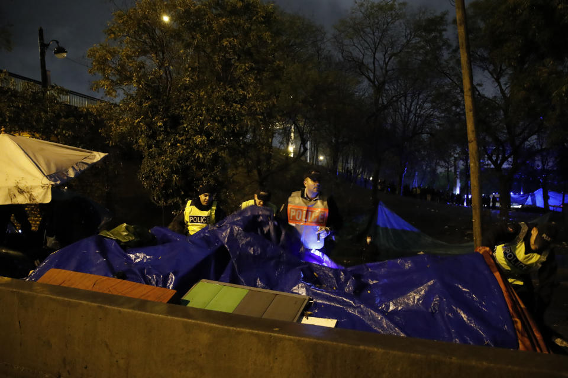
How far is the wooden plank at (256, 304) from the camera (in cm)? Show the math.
Edge pixels: (232, 312), (275, 295)
Physical span ≈ 38.7 cm
Span in the image = sqrt((275 - 232)^2 + (312 - 295)^2) = 46 px
Focal length ≈ 400 px
Distance from the camera = focal length * physical span / span in the image = 400 * 38.7 / 46 = 336.5 cm
